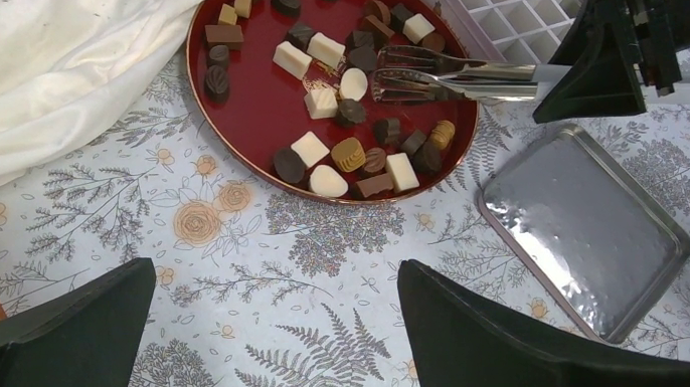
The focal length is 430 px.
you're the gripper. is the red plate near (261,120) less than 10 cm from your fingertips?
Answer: nope
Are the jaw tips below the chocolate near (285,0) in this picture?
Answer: yep
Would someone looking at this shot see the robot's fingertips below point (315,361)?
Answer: nope
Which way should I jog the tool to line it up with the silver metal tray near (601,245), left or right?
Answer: right
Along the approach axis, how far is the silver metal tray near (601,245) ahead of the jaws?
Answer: approx. 17.3 cm
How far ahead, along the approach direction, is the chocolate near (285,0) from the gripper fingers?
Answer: approx. 38.7 cm
